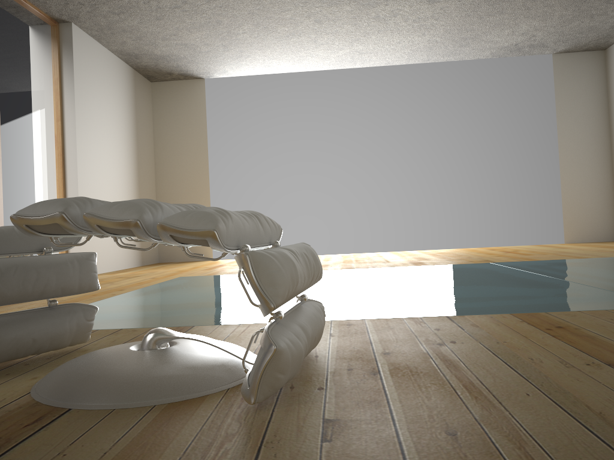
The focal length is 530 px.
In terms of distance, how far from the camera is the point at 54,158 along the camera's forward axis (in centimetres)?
495

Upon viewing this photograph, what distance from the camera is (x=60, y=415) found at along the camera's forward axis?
1.03 metres

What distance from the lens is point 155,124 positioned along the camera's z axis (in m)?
7.19

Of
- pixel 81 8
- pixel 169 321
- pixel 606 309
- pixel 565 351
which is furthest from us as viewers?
pixel 81 8

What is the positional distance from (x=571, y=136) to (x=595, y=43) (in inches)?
45.1

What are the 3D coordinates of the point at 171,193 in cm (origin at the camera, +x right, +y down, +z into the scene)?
(-182, -27, 715)

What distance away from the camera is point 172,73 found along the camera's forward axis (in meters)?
6.89

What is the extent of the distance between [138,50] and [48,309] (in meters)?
4.99

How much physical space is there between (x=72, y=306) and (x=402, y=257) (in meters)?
4.26

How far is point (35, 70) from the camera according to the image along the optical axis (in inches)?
185

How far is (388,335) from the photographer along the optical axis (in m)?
1.63

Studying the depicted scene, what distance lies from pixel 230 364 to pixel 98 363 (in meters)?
0.30

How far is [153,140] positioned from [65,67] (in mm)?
2138

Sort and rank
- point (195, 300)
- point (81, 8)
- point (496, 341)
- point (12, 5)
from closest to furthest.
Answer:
point (496, 341) → point (195, 300) → point (12, 5) → point (81, 8)

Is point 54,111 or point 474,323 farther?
point 54,111

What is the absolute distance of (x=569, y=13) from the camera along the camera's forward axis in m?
5.52

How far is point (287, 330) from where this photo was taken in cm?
112

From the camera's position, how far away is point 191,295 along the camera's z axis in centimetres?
300

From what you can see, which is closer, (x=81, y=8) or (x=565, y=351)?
(x=565, y=351)

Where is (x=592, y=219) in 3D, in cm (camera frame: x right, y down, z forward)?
(363, 7, 676)

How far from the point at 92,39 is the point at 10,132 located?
5.55 ft

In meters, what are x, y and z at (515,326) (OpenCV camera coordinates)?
(0.65, 0.35, 1.67)

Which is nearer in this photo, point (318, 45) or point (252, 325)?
point (252, 325)
